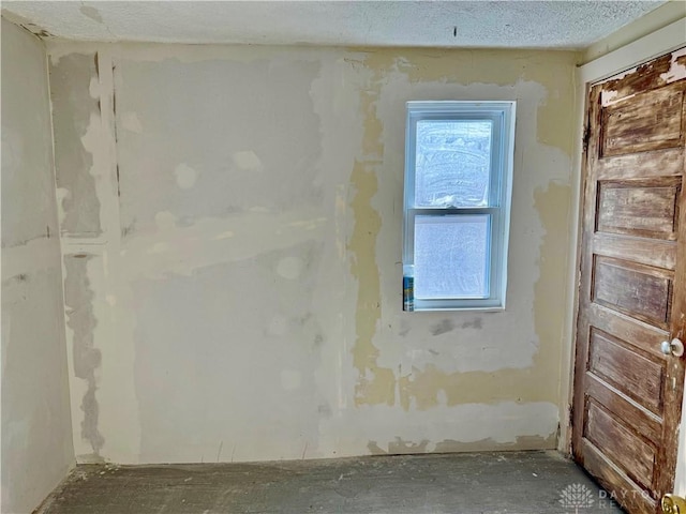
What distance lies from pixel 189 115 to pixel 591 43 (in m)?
2.16

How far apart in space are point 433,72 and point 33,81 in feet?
6.72

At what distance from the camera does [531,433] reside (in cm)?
262

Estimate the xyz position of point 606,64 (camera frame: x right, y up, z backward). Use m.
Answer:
(1.32, 0.96, -2.16)

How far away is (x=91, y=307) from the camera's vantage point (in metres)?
2.41

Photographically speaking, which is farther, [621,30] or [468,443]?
[468,443]

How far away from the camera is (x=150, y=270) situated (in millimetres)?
2402

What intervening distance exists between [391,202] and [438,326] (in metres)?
0.77

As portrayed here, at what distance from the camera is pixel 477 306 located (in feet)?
8.38

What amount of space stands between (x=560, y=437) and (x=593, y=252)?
1160mm

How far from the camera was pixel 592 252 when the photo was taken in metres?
2.30

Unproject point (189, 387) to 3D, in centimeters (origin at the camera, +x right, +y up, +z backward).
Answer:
(-89, -75, -249)

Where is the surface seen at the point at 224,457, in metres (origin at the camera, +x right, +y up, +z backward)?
(-0.70, -1.18, -2.54)

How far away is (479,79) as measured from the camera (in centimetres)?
238

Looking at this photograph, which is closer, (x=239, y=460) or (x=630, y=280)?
(x=630, y=280)

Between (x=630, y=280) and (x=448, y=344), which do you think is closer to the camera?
(x=630, y=280)

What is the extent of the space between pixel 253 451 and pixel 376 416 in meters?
0.76

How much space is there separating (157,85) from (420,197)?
5.11 feet

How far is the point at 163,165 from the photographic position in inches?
92.0

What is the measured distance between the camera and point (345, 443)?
2.58m

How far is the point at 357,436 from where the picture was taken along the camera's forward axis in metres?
2.58
